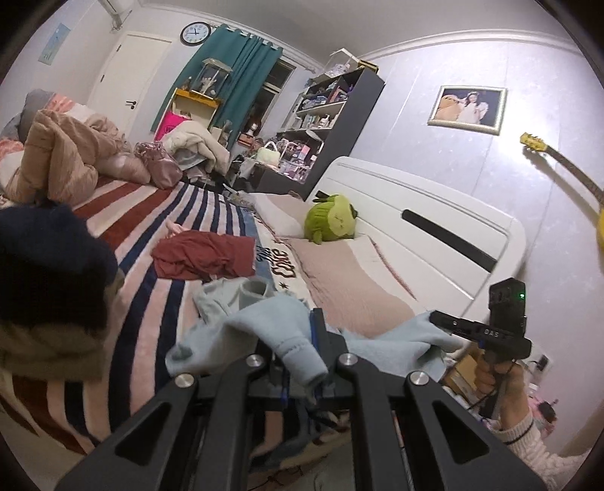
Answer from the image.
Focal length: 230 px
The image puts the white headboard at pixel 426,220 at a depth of 0.950 m.
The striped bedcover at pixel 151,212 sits 0.741 m from the camera.
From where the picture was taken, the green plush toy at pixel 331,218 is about 1.078 m away.
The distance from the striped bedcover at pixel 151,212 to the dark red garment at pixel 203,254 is 0.395 m.
